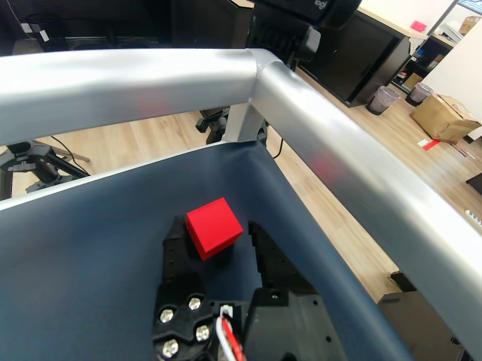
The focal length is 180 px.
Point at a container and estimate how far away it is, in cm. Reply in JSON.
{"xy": [385, 97], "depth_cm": 226.4}
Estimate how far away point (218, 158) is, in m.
0.193
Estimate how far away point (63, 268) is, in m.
0.114
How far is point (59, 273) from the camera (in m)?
0.113
